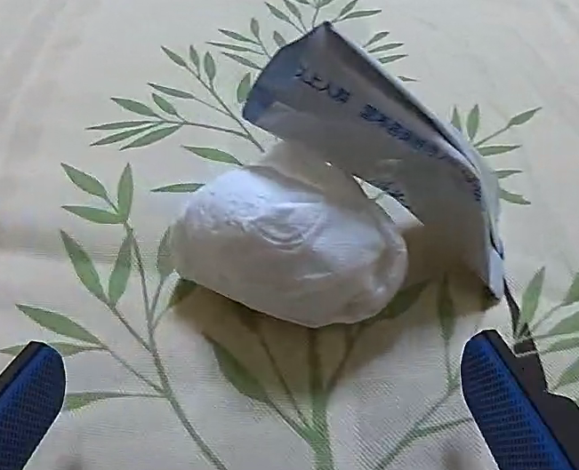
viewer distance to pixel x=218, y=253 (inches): 5.0
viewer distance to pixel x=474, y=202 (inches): 5.4
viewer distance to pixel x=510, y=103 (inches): 8.2
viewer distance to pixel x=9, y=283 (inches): 6.0
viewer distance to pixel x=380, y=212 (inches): 5.1
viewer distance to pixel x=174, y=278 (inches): 6.1
